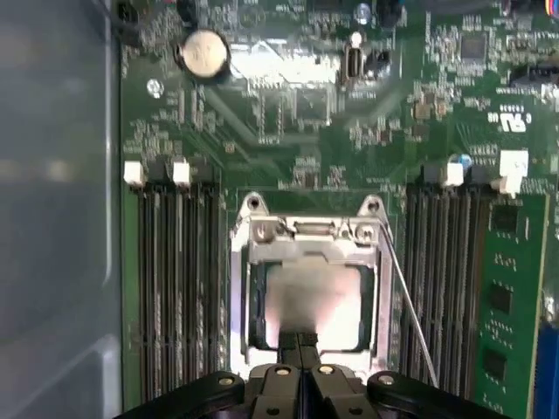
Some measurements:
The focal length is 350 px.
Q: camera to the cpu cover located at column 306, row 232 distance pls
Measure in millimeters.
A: 158 millimeters or so.
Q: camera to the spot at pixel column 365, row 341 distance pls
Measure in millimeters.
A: 162 millimeters or so.
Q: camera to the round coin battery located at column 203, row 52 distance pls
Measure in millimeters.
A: 154 millimeters or so.
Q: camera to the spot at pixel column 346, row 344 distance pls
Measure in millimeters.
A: 160 millimeters or so.
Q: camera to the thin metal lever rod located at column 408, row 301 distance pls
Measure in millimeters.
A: 164 millimeters or so.
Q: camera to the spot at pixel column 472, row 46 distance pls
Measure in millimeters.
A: 159 millimeters or so.
